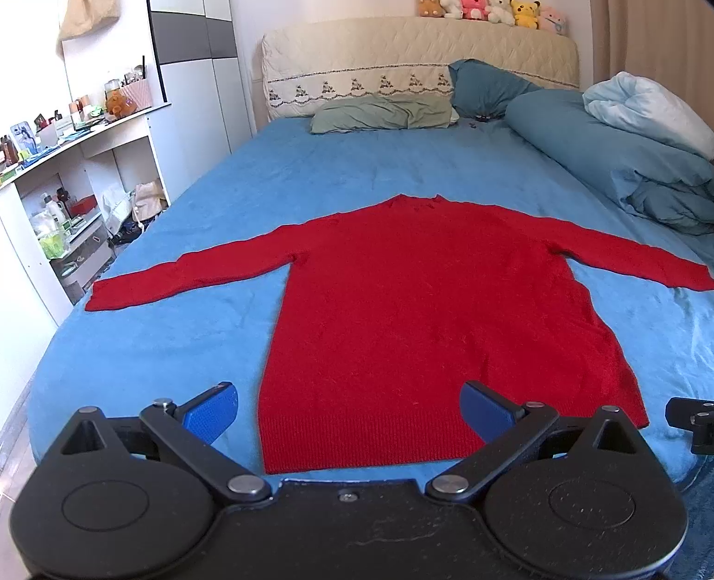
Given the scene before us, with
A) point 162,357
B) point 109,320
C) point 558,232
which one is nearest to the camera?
point 162,357

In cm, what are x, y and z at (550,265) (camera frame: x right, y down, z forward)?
(22.3, -3.0, 35.3)

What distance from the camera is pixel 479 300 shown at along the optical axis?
1.019 feet

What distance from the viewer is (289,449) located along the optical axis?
20.3 cm

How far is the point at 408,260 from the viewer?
0.376 meters

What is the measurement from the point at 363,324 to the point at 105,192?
1.322 metres

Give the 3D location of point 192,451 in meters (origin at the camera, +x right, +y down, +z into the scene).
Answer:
(-0.038, 0.037, 0.067)

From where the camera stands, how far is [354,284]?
0.346 m

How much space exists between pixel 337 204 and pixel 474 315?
0.448 m

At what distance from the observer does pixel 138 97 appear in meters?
0.836

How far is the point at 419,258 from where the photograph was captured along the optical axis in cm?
37.7

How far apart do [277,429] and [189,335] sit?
0.501 ft

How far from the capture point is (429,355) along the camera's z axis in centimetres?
26.0

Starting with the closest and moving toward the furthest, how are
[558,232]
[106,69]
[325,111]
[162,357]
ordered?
[162,357] < [558,232] < [106,69] < [325,111]

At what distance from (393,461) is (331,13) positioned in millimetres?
2039

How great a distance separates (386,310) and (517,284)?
141mm

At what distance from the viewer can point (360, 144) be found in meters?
1.093

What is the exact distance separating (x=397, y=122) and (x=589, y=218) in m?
0.947

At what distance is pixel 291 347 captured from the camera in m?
0.279

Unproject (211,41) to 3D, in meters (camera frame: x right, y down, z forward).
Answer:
(-0.688, -1.204, 1.226)

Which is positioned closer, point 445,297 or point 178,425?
point 178,425

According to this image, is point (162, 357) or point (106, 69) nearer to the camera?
point (162, 357)

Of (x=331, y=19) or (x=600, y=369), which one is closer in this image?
(x=600, y=369)
